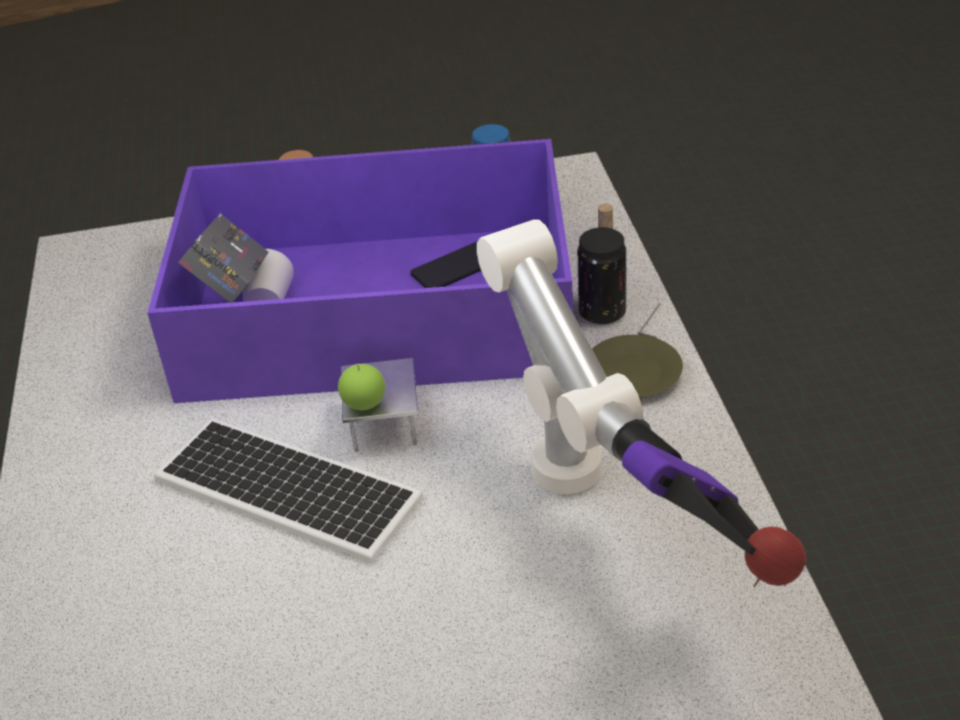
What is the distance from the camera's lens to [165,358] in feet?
6.09

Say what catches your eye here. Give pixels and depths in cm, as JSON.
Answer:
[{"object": "jar", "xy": [601, 275], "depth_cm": 192.2}, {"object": "phone", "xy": [448, 268], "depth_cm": 211.5}]

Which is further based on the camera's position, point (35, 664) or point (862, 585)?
point (862, 585)

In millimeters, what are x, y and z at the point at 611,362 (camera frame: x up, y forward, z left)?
(-4, 1910, -196)

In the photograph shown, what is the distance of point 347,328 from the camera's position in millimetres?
1834

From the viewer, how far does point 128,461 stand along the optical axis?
1820 millimetres

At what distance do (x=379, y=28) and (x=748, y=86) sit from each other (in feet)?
4.46

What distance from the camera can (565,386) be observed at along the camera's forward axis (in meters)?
1.55

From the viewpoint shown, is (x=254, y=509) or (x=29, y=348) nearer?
(x=254, y=509)

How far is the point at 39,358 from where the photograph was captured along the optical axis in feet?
6.63

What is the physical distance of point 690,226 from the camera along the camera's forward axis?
348.3cm

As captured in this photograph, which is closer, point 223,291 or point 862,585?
point 223,291

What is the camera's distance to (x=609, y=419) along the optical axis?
148.7 cm

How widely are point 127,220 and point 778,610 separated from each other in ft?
8.73

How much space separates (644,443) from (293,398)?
689mm

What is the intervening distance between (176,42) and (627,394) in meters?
3.55

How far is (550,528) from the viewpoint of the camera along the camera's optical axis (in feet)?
5.46

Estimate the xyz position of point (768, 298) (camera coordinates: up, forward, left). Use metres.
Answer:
(0.154, 3.211, -0.723)
